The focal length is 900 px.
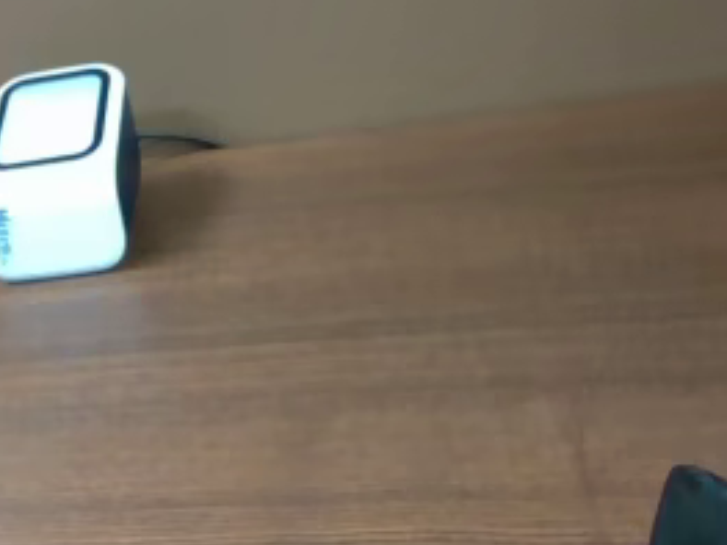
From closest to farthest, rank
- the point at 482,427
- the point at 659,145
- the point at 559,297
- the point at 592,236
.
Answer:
1. the point at 482,427
2. the point at 559,297
3. the point at 592,236
4. the point at 659,145

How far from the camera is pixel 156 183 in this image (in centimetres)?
58.7

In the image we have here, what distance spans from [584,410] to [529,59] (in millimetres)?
295

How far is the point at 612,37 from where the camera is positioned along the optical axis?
58.8 cm

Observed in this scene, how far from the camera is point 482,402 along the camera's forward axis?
0.381 meters

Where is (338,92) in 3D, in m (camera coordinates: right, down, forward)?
(-0.017, -0.122, 0.603)

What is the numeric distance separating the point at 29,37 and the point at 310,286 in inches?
11.05

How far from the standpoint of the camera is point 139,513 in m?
0.346

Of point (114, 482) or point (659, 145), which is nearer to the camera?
point (114, 482)

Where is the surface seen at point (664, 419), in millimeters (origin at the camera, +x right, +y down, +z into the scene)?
(110, 53, 363)

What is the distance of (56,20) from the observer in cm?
56.8

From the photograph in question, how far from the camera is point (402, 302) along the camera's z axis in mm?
444

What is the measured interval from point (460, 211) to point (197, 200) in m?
0.166

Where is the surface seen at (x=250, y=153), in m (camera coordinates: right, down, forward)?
(-0.078, -0.082, 0.611)

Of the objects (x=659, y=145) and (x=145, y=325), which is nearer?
(x=145, y=325)

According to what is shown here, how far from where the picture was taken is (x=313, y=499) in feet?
1.134

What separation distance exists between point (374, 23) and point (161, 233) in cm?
19.4

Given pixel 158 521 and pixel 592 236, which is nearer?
pixel 158 521

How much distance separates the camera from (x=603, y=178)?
20.60 inches

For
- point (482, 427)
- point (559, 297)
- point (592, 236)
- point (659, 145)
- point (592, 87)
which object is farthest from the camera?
point (592, 87)

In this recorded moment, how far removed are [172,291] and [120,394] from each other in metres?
0.082

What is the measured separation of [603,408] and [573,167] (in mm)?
201

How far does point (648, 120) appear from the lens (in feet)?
1.891
